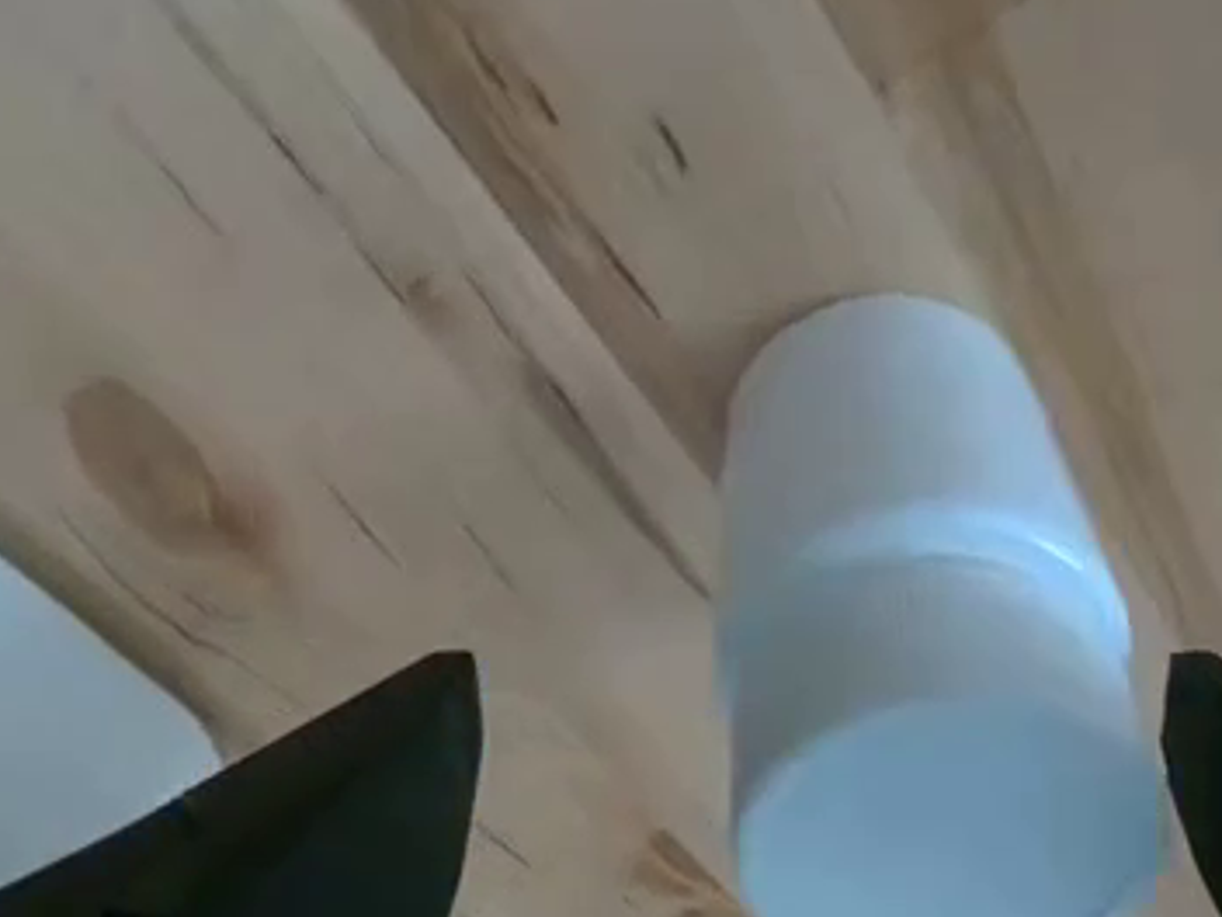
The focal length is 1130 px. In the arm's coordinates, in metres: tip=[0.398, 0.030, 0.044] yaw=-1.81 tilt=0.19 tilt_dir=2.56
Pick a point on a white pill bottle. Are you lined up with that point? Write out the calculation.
White pill bottle: at (932, 640)
Spot straight below the gripper: (836, 695)
Gap right in the picture ≈ 0.006 m
Gap up in the picture ≈ 0.018 m
Picture right, in the arm's axes = (cos(yaw), sin(yaw)) = (cos(-1.81), sin(-1.81)) = (-0.237, -0.972)
Picture up, in the arm's axes = (-sin(yaw), cos(yaw)) = (0.972, -0.237)
Move = gap right * picture right + gap up * picture up = 0.006 * (-0.237, -0.972) + 0.018 * (0.972, -0.237) = (0.016, -0.010) m
New position = tip + move = (0.398, 0.030) + (0.016, -0.010) = (0.414, 0.020) m
Length of the move = sqrt(0.016^2 + (-0.010)^2) = 0.019 m
Lined up (within 0.02 m)? 0.019 < 0.02, so yes
